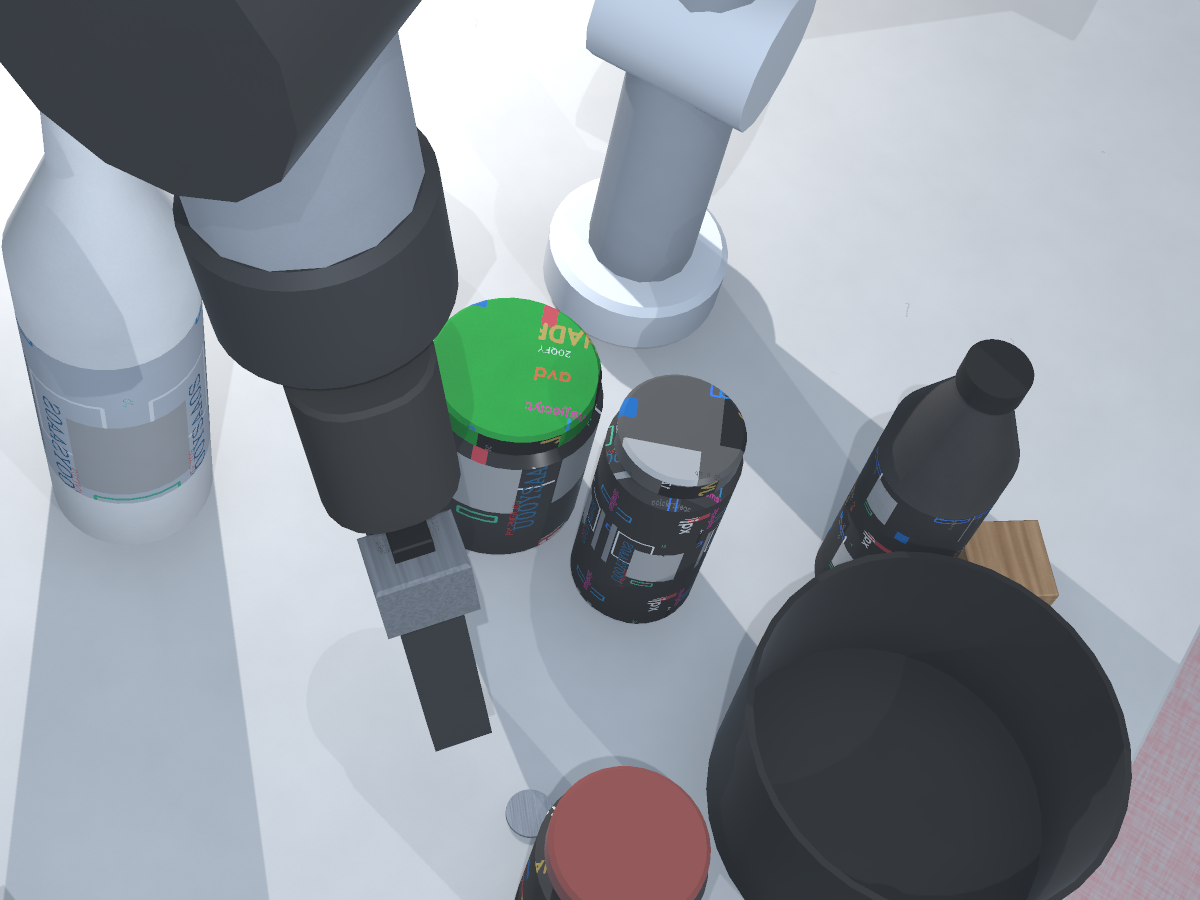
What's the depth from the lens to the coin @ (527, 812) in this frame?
~79.9 centimetres.
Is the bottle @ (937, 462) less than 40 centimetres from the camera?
No.
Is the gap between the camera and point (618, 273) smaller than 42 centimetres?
No.
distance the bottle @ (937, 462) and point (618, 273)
~23.5 centimetres.
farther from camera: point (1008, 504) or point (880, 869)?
Point (1008, 504).
